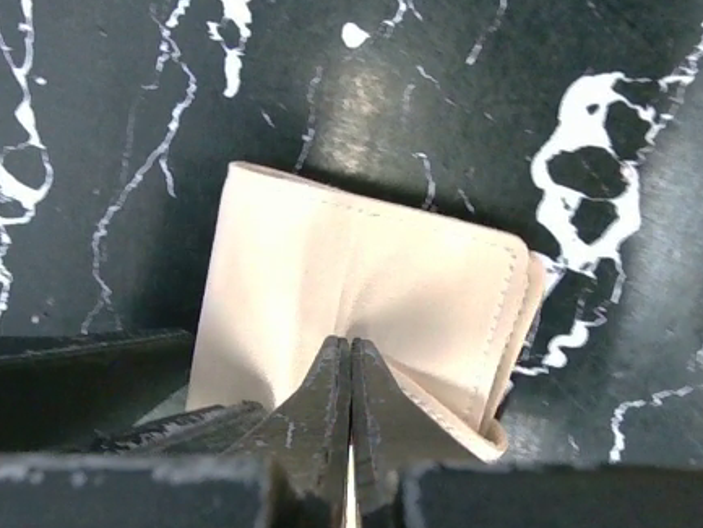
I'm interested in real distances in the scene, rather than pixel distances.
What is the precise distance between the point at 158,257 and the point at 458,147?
0.292 feet

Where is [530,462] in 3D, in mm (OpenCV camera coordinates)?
(46, 51, 160)

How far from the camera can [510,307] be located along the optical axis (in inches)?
5.68

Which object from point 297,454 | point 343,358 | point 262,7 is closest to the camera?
point 297,454

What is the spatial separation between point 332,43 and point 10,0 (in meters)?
0.094

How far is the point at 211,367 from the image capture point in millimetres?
166

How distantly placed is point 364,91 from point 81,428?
0.111m

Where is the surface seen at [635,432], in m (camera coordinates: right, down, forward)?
(0.068, 0.041, 0.150)

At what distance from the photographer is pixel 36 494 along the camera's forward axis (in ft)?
0.111

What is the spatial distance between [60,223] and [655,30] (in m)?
0.163

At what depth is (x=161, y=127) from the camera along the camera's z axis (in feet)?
0.559

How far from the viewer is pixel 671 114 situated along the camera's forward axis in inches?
5.25

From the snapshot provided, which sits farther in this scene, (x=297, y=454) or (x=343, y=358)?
(x=343, y=358)

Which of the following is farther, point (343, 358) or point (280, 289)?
point (280, 289)

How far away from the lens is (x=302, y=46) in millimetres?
154

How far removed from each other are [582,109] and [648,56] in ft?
0.055

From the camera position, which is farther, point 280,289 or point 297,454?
point 280,289

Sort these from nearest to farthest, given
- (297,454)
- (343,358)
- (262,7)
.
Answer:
1. (297,454)
2. (343,358)
3. (262,7)

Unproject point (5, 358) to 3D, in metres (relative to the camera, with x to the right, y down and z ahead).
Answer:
(-0.078, 0.021, 0.143)

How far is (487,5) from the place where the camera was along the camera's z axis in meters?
0.139

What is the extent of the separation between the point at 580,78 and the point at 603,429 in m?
0.083

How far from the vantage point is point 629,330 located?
0.146 m

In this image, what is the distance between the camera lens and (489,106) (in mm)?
144
